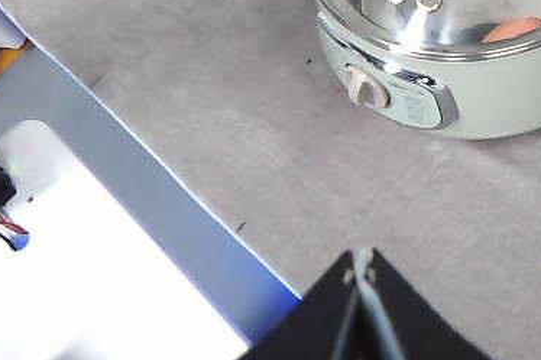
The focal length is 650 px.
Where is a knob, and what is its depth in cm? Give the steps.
Location: (365, 88)
Edge pixels: (346, 78), (386, 105)
Span in the image = √((386 − 346)² + (105 − 78)²) = 48 px
True span ≈ 3.5 cm
Distance from the camera = focal length × true span / span in the image = 650 × 3.5 / 48 = 47.4 cm
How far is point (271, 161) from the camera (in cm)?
54.9
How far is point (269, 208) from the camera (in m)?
0.531
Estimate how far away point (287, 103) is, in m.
0.569
